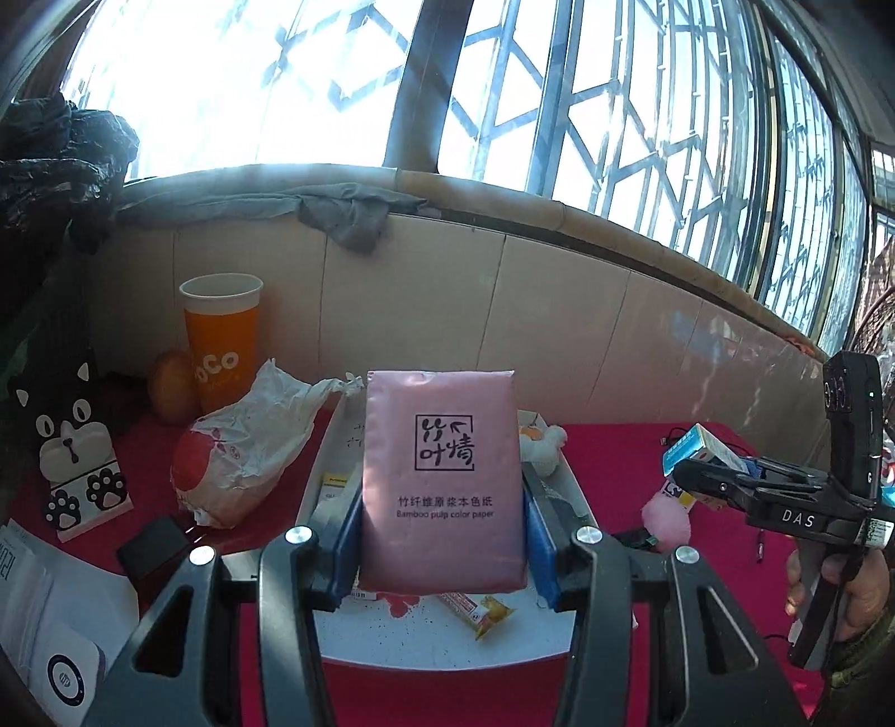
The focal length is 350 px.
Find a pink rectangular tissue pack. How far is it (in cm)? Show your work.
Position in the image: (439, 476)
Edges: (363, 482), (522, 483)
Size in pixels = √((522 − 363)² + (483 − 482)²) = 159 px
Real size ≈ 4.7 cm
Distance = focal length × real size ÷ size in pixels = 350 × 4.7 ÷ 159 = 10.3 cm
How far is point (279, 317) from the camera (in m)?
0.36
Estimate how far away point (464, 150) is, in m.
0.49
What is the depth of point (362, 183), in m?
0.33
